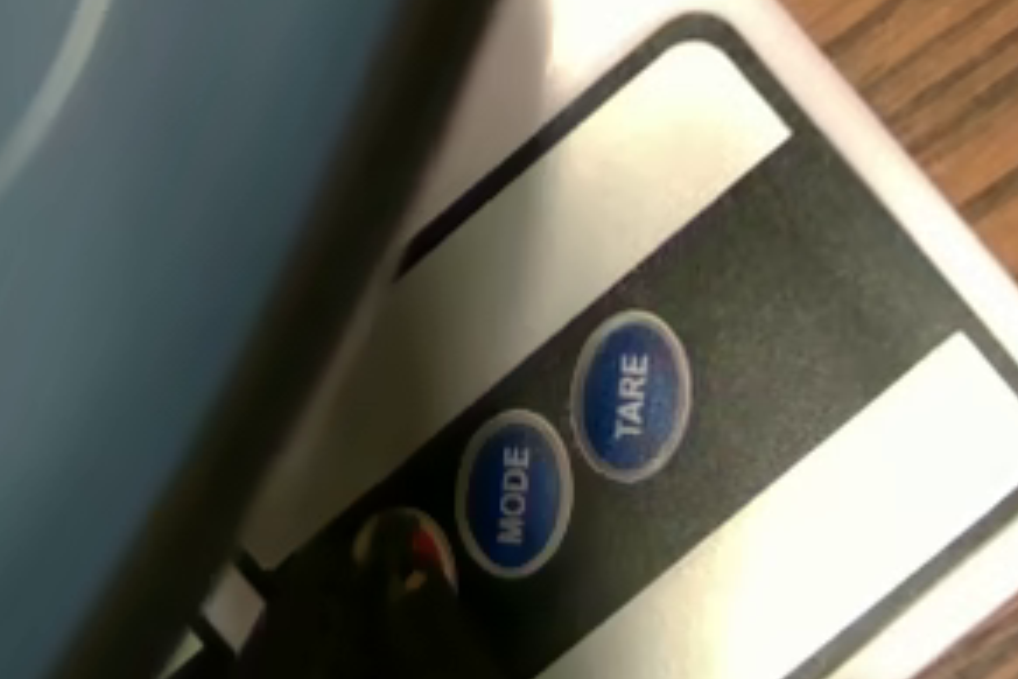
The longest visible dimension of the TARE button at (631,383) is 1.6 centimetres.
The TARE button at (631,383) measures 1.1 centimetres across.
The camera sees the white scale at a depth of 10.5 centimetres.
In camera coordinates, the TARE button at (631,383) has a depth of 10.6 centimetres.
